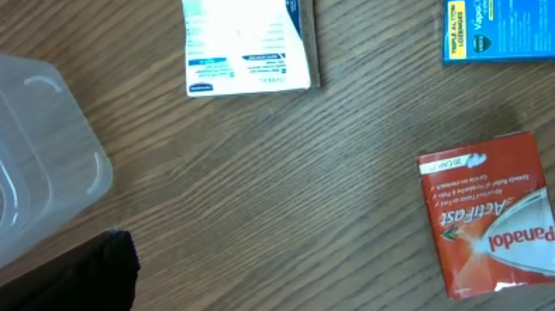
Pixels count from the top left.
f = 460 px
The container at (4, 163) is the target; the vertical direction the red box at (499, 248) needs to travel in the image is up.
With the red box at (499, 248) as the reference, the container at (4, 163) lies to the left in the picture.
